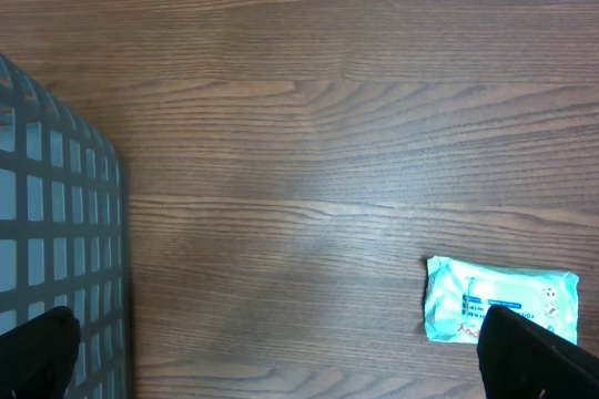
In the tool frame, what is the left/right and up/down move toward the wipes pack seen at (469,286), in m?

Right: 0.177 m, down: 0.134 m

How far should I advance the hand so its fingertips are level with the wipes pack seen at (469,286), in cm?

~17.9 cm

